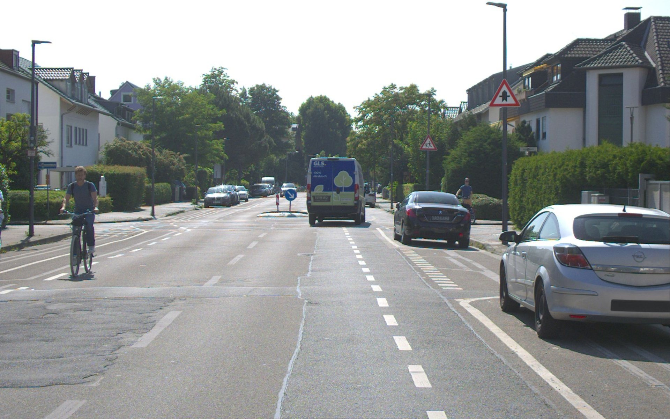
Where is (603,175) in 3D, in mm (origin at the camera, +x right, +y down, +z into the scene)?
(7098, -783, 31395)

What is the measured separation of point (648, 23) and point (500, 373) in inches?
2282

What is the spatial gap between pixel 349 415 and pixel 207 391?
126 cm

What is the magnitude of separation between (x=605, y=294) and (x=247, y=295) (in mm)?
5881

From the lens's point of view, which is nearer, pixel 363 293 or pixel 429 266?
pixel 363 293

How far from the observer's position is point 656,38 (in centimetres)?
6411

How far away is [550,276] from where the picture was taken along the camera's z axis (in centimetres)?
1255

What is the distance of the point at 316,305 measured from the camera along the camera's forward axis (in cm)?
1494

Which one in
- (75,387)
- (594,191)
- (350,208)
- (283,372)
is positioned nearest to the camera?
(75,387)

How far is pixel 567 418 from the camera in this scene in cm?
810

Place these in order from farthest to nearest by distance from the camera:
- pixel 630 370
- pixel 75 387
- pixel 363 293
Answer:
pixel 363 293
pixel 630 370
pixel 75 387

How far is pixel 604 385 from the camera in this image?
941cm

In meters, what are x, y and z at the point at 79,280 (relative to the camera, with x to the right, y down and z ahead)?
(-3.93, 1.16, 18.55)

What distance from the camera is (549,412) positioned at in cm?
814

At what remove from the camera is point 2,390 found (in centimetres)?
876

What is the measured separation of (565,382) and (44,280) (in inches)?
444

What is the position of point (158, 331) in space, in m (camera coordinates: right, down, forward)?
(-1.77, 1.27, 12.12)

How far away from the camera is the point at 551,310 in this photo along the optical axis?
40.0ft

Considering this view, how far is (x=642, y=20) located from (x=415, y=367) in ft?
200

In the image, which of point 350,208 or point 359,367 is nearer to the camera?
point 359,367

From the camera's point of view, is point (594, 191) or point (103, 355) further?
point (594, 191)

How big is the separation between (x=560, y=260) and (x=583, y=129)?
5229cm

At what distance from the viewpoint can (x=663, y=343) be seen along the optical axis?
12.1 metres
